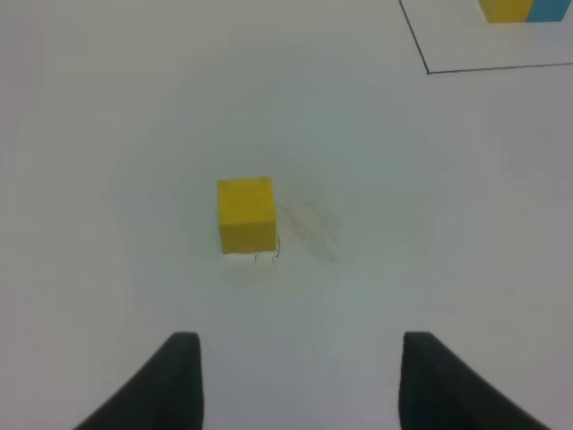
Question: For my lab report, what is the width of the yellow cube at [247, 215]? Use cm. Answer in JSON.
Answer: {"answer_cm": 3.9}

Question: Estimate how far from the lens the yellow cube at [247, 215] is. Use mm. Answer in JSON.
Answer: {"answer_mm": 376}

